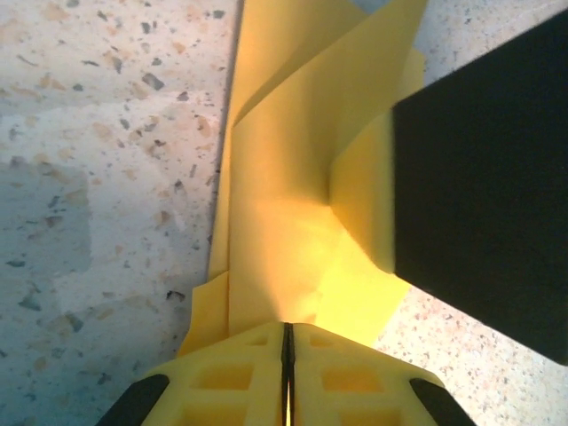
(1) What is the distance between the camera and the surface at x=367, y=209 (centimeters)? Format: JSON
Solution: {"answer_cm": 8.1}
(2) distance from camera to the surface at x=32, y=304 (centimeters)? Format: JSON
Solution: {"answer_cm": 6.7}
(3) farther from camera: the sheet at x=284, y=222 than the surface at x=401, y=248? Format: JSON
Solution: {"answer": true}
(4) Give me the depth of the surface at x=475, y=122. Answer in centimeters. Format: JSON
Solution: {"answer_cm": 6.1}
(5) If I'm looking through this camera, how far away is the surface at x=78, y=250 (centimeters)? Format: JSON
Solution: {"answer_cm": 7.2}
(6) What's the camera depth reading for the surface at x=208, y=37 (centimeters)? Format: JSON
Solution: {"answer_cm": 9.1}
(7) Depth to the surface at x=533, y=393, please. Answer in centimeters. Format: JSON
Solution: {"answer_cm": 22.8}
